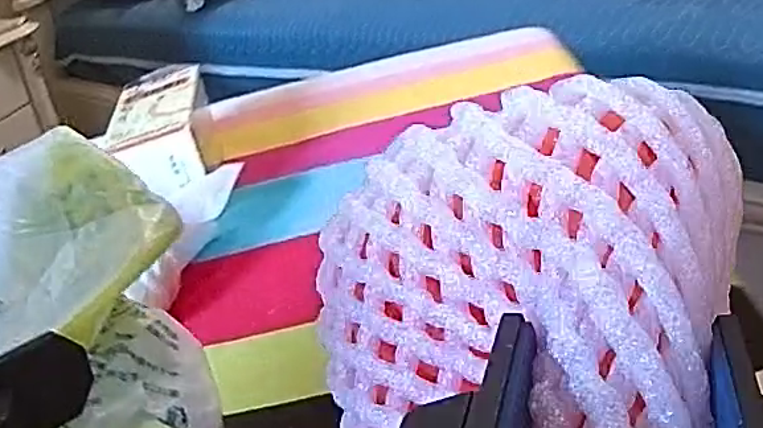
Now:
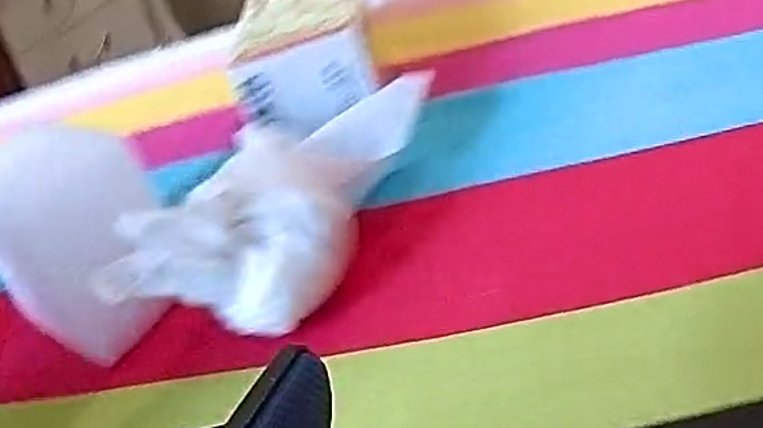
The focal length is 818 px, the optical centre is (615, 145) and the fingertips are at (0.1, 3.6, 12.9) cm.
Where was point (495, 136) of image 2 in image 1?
[291, 210]
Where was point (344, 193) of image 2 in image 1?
[176, 251]
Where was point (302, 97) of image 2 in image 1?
[152, 182]
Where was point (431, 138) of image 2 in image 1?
[248, 211]
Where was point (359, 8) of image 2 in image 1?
[194, 116]
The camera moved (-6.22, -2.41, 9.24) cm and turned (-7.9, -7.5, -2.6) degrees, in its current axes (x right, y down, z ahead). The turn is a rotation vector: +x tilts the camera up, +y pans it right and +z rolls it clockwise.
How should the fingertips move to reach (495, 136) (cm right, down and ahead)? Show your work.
Match in image 1: (291, 210)
Lens distortion: too large to triangulate
Depth ≈ 29.7 cm
Right of the camera = (x − centre x) × depth / focal length = (495 − 615) × 29.7 / 818 = -4.4 cm
Down from the camera = (y − centre y) × depth / focal length = (136 − 145) × 29.7 / 818 = -0.3 cm
Offset = (right, down, depth) − fingertips = (-4.4, -0.3, 29.7) − (0.1, 3.6, 12.9) = (-4.5, -3.9, 16.8) cm
If I closed now, would that point be between the fingertips? no
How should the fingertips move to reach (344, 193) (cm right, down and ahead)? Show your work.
Match in image 1: (176, 251)
Lens distortion: too large to triangulate
Depth ≈ 24.4 cm
Right of the camera ≈ -8.4 cm
Down from the camera ≈ 1.5 cm
Offset = (right, down, depth) − fingertips = (-8.4, 1.5, 24.4) − (0.1, 3.6, 12.9) = (-8.5, -2.1, 11.5) cm
If I closed now, would that point be between the fingertips? no
